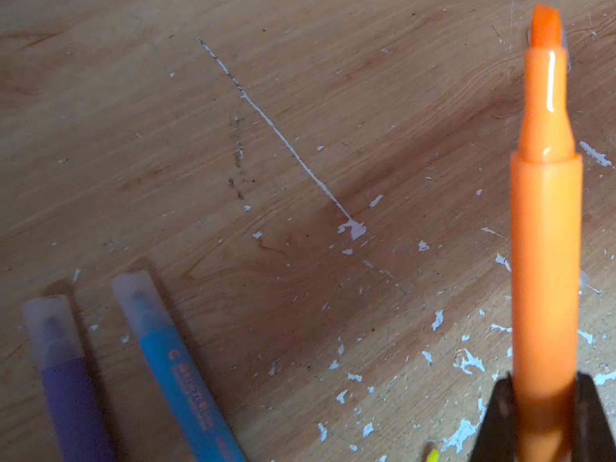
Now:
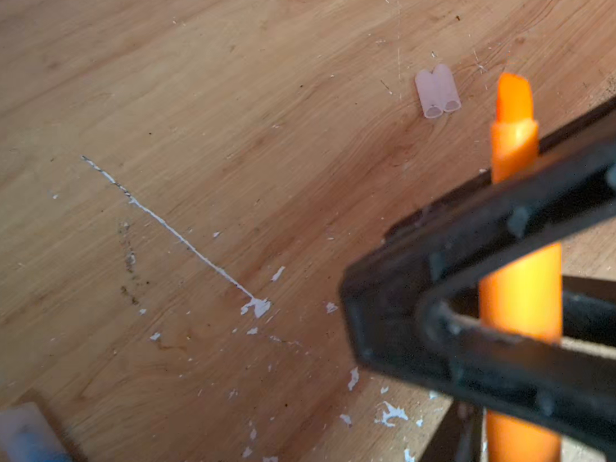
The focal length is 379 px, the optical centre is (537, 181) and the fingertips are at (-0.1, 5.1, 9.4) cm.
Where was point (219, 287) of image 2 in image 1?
[319, 201]
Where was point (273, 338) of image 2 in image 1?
[366, 263]
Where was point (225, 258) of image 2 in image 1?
[327, 173]
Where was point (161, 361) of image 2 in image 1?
[261, 260]
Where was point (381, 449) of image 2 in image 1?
[457, 393]
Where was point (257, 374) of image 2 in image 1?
[348, 293]
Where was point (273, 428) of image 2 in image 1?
[359, 348]
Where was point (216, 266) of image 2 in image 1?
[318, 180]
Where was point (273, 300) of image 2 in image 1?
[369, 226]
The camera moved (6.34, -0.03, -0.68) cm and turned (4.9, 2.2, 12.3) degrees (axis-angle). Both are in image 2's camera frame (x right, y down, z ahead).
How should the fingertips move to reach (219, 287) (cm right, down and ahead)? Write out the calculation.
Same point in image 1: (319, 201)
Lens distortion: small
Corrected for the turn = (319, 201) rotated by (-4.9, -2.2, -12.3) degrees = (309, 284)
Shift in x = 309 − 219 = 90 px
Pixels from centre = 309 − 537 = -228 px
Depth = (focal length × move right − pixels from centre × move ahead) / shift = (379 × 6.34 − (-228) × (-0.68)) / 90 = (2402.86 − 155.04) / 90 = 2247.82 / 90 = 25.0 cm
Right of the camera ≈ -21.1 cm
Down from the camera ≈ 6.5 cm
Offset = (right, down, depth) − fingertips = (-21.1, 6.5, 25.0) − (-0.1, 5.1, 9.4) = (-21.0, 1.4, 15.6) cm
Would closing now pinch that exact spot? no
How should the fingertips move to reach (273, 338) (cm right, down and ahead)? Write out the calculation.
Same point in image 1: (366, 263)
Lens distortion: small
Corrected for the turn = (366, 263) rotated by (-4.9, -2.2, -12.3) degrees = (369, 337)
Shift in x = 369 − 273 = 96 px
Pixels from centre = 369 − 537 = -168 px
Depth = (focal length × move right − pixels from centre × move ahead) / shift = (379 × 6.34 − (-168) × (-0.68)) / 96 = (2402.86 − 114.24) / 96 = 2288.62 / 96 = 23.8 cm
Right of the camera ≈ -16.6 cm
Down from the camera ≈ 9.2 cm
Offset = (right, down, depth) − fingertips = (-16.6, 9.2, 23.8) − (-0.1, 5.1, 9.4) = (-16.5, 4.1, 14.4) cm
Would closing now pinch that exact spot? no
